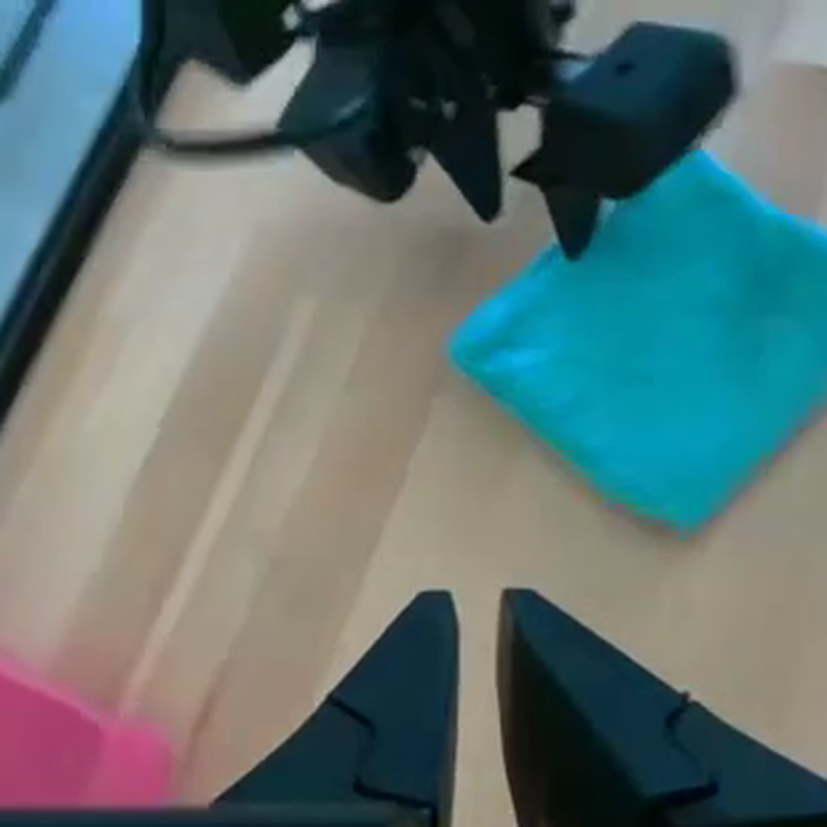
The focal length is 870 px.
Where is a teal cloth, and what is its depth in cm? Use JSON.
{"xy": [662, 349], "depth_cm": 39.4}
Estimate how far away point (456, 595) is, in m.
0.393
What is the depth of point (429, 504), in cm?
40.9
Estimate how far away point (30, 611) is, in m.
0.453
